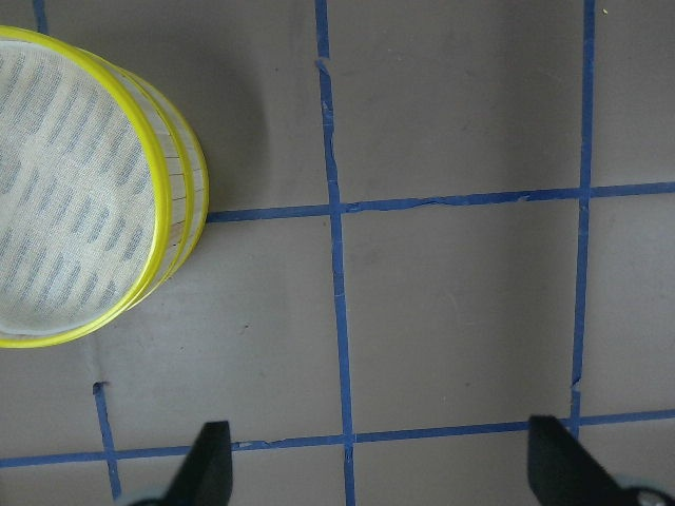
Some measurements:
Where along the depth axis is point <226, 403>, counting from the camera? Answer in mm. No need to be exact.
approximately 494 mm
how far between point <317, 487> and point <403, 326>
Answer in mm. No need to be exact.
approximately 197 mm
Q: distance between point <362, 287> and point <107, 46>? Answer in mm. No need to be exact.
approximately 312 mm
